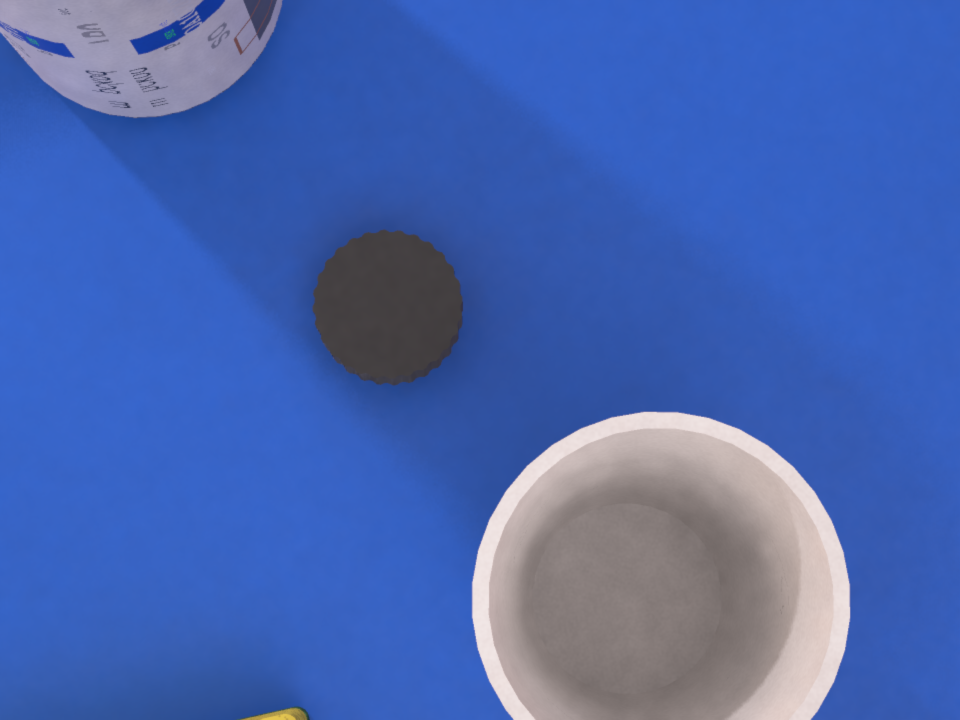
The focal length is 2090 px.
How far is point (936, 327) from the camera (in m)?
0.481
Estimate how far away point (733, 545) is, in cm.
44.7
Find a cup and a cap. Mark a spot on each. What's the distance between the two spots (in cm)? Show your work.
Cup: at (660, 579), depth ≈ 47.0 cm
Cap: at (388, 307), depth ≈ 46.5 cm
Offset across the image ≈ 8.6 cm
Depth offset = 47.0 − 46.5 = 0.5 cm
Total distance = √(offset across the image² + depth offset²) = √(8.6² + 0.5²) = 8.6 cm
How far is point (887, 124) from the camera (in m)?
0.486
